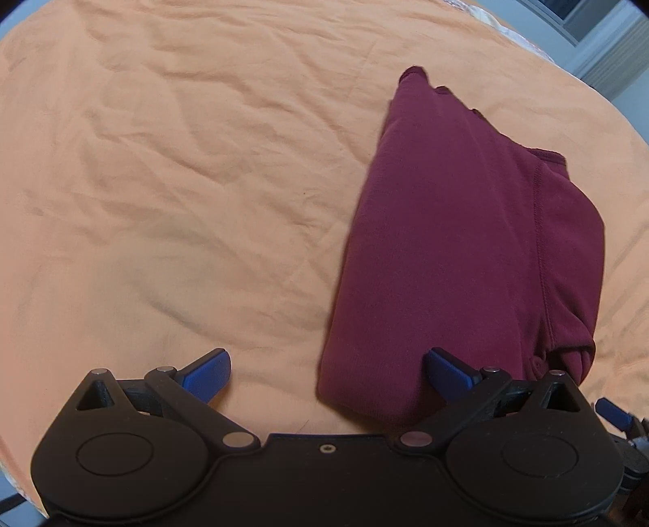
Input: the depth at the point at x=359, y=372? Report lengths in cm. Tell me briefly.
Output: Roughly 15.0 cm from the viewpoint.
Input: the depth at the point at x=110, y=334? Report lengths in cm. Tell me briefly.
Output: Roughly 14.3 cm from the viewpoint.
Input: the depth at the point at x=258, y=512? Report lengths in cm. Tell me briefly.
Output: Roughly 4.1 cm from the viewpoint.
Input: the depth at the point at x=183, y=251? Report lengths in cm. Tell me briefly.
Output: Roughly 17.1 cm from the viewpoint.
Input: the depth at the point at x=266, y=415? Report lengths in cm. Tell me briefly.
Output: Roughly 15.6 cm from the viewpoint.
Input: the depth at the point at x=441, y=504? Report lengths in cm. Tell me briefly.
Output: Roughly 4.2 cm from the viewpoint.
